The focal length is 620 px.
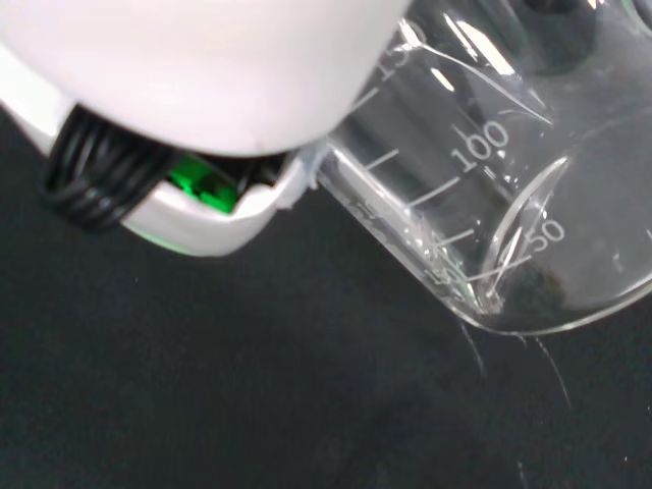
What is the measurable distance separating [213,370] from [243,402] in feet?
0.05

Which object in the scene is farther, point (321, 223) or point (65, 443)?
point (321, 223)

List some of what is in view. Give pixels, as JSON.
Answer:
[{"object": "held beaker", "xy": [488, 195]}]

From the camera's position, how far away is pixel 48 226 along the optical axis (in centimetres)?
20.5

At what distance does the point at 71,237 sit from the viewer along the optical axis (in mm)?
206

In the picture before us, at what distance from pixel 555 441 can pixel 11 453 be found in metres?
0.19

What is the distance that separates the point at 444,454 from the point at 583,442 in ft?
0.19

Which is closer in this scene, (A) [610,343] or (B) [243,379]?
(B) [243,379]

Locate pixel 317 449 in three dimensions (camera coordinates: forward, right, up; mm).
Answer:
(214, -4, -70)

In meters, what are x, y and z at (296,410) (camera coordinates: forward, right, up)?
(0.215, -0.011, -0.057)

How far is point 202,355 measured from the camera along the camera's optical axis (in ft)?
0.69

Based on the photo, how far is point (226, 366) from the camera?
8.33 inches

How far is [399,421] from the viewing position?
0.22 metres

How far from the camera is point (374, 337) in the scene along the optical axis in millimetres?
229

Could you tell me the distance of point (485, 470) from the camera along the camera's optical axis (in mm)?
230

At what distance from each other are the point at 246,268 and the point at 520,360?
0.11 m

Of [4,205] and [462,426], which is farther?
[462,426]

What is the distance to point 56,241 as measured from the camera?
0.672ft
